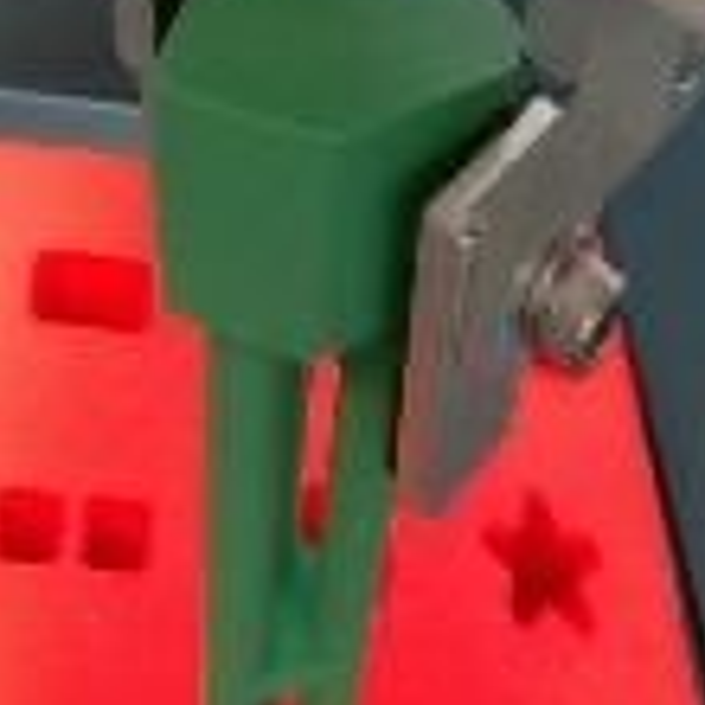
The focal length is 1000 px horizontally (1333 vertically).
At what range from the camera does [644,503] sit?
327mm

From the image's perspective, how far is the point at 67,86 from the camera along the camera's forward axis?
437 millimetres

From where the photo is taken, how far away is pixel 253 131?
0.110m

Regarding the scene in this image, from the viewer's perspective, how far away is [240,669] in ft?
0.562

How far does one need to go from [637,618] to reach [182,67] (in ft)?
0.769

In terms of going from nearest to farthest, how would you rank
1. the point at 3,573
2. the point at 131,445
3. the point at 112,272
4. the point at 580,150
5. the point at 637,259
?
the point at 580,150
the point at 3,573
the point at 131,445
the point at 112,272
the point at 637,259

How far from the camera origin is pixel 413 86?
0.382ft

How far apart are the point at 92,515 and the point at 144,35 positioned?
0.548 ft

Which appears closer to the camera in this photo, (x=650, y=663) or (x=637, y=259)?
(x=650, y=663)

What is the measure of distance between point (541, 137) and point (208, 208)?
0.122 ft

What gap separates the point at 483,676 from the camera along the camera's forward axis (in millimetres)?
281

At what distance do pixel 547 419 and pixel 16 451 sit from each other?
0.170 m

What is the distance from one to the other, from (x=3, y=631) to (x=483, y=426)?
0.171 meters

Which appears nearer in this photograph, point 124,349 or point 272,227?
point 272,227

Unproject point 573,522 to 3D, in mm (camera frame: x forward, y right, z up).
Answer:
(317, 69, -40)

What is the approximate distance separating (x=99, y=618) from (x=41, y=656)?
0.017m

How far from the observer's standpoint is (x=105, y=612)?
26.4 centimetres

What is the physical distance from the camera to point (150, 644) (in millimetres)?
262

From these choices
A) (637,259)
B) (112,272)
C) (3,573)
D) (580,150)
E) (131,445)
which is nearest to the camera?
(580,150)

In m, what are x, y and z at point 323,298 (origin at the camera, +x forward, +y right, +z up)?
(0.120, -0.004, 0.005)

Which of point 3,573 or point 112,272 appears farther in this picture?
point 112,272

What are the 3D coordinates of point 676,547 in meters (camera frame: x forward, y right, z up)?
(0.385, 0.122, -0.056)

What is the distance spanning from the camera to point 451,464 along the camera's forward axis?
0.436 feet
